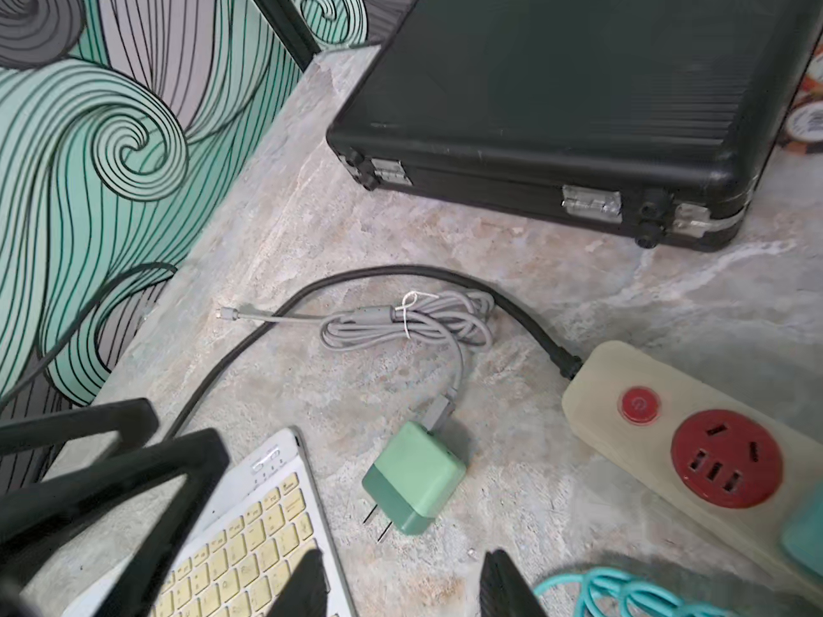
If air were blown at the cream power strip from the photo's middle outward, which way would the cream power strip be pushed, left or right?
Answer:
Right
If x were measured leftward from the right edge, which of the white keyboard at column 260, row 524 and the image centre would have the higher x, the centre or the object?
Answer:
The object
Should a centred tool travel towards or away from the right side of the frame to grab the white keyboard at column 260, row 524?
Answer:
Away from
If the cream power strip were moved across to the opposite side of the gripper, which way would it go in the image, right or left?
Answer:
Left
